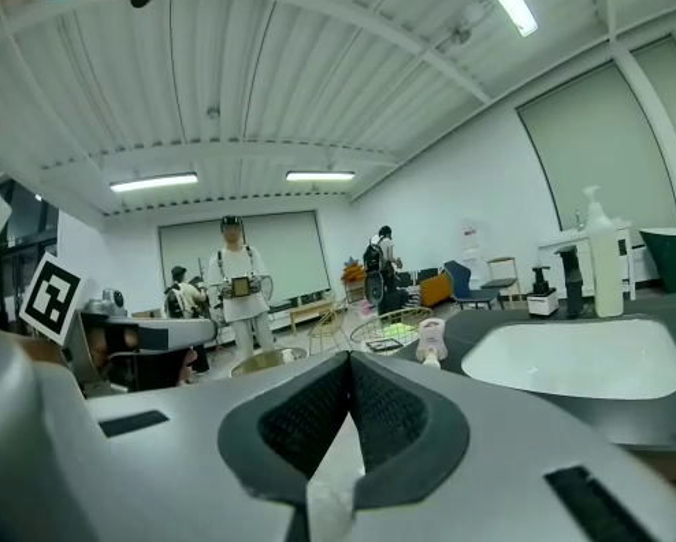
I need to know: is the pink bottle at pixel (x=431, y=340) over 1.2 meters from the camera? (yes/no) No
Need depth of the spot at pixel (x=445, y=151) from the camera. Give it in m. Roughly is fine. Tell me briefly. It's 2.8 meters away.
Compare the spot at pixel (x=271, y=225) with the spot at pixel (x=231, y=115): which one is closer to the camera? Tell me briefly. The spot at pixel (x=231, y=115) is closer to the camera.
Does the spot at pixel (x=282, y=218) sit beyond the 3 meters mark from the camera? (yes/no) Yes
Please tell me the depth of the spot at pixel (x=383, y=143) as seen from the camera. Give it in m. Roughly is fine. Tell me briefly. It's about 3.1 meters away.
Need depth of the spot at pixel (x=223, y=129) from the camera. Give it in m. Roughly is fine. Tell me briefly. Depth: 2.0 meters.
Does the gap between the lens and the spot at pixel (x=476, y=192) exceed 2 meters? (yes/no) Yes
